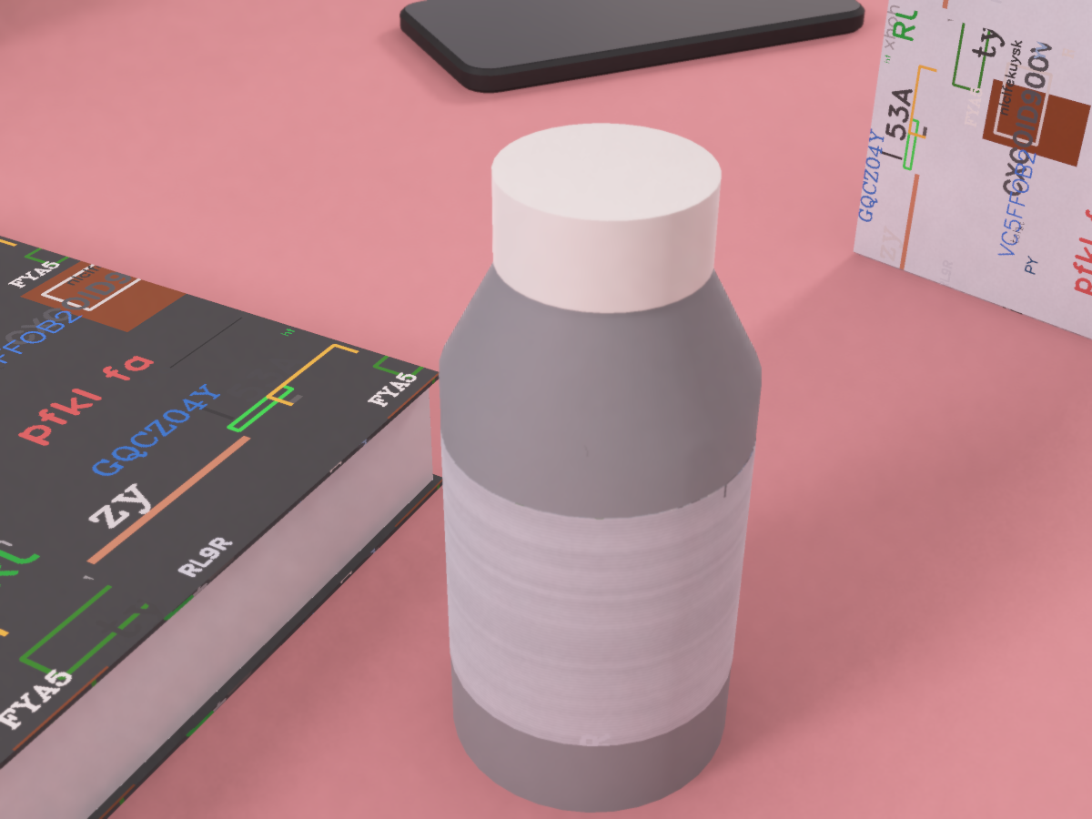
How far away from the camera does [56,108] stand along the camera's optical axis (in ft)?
1.49

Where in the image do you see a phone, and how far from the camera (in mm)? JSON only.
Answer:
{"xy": [606, 35], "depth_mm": 490}

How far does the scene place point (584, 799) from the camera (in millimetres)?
223

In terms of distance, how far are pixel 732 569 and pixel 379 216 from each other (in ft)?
0.69

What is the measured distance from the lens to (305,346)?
0.943 ft

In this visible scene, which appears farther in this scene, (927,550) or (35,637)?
(927,550)

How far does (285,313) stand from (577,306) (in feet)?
0.59

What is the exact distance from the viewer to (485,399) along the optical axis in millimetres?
191

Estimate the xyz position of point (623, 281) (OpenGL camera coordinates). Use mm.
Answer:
(10, 16, -180)

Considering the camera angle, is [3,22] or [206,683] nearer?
[206,683]

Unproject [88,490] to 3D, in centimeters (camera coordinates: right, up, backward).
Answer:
(-7.9, -1.4, -24.8)

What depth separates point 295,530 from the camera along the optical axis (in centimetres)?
25.2

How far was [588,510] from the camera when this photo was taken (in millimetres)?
191

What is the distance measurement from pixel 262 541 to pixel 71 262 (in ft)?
0.35

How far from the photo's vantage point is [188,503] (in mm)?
245

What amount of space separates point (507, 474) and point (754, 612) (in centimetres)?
8.7

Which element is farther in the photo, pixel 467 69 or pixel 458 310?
pixel 467 69

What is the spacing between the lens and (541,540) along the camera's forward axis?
19.5cm
